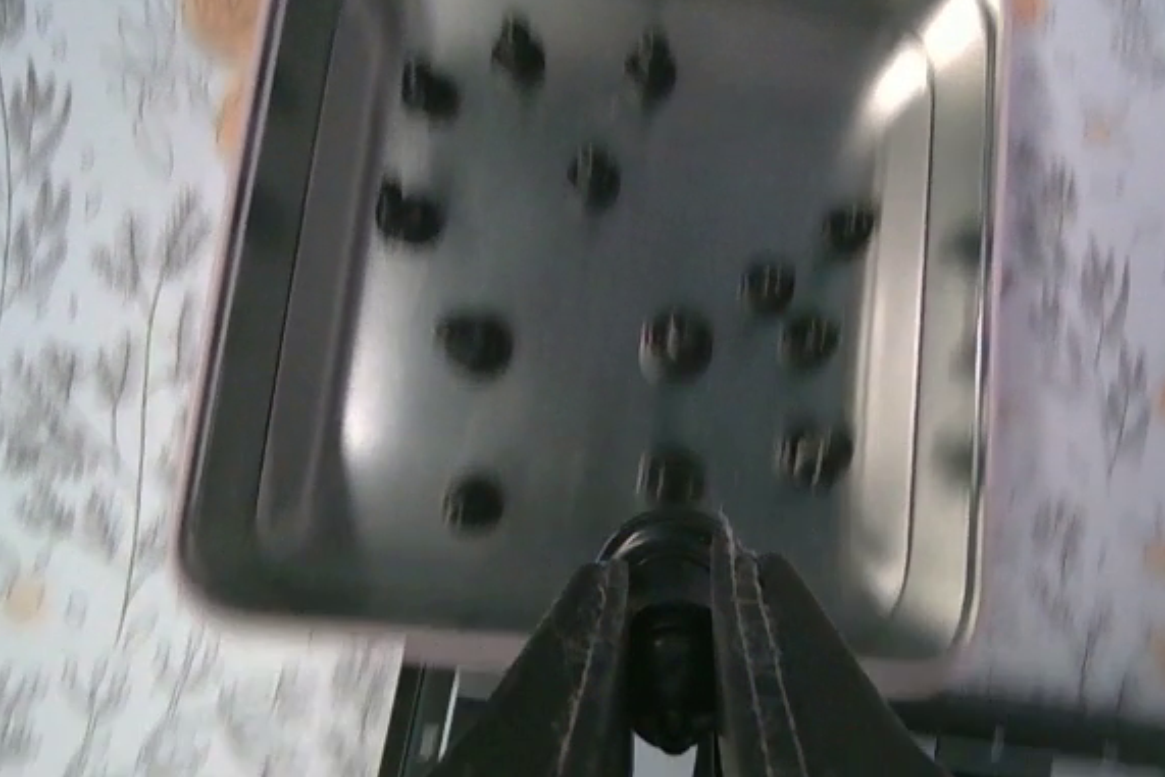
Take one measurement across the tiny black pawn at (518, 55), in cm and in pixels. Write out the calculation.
Physical size ≈ 1.9 cm
Opposite edges: (518, 17), (518, 84)
Apparent size = 84 − 17 = 67 px
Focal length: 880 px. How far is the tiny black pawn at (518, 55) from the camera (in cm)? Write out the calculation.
Distance from the camera = focal length × physical size ÷ apparent size = 880 × 1.9 ÷ 67 = 25.0 cm
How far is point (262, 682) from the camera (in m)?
0.233
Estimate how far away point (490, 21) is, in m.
0.259
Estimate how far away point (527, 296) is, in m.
0.249
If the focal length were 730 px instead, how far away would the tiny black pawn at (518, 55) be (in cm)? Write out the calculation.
Distance from the camera = focal length × physical size ÷ apparent size = 730 × 1.9 ÷ 67 = 20.7 cm
